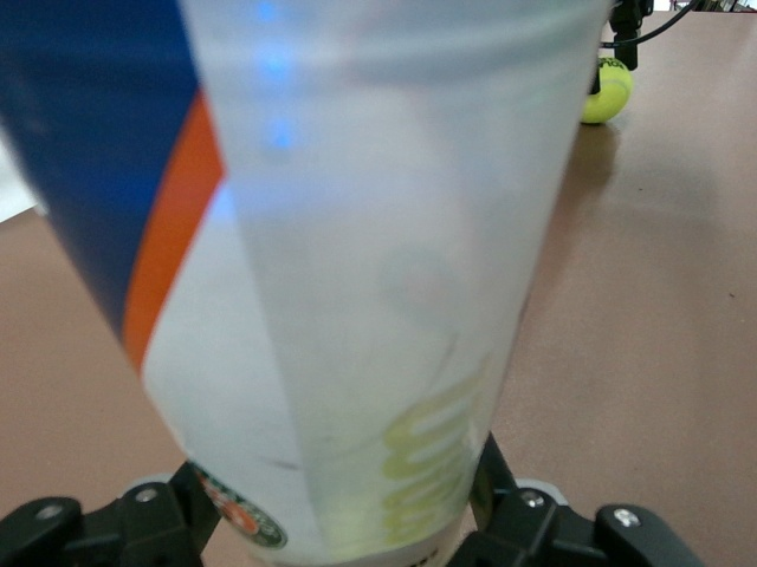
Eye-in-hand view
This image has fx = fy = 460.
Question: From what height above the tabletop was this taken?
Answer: Roughly 20.3cm

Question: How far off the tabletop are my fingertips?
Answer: Roughly 4.9cm

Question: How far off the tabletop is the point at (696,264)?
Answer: Roughly 0.0cm

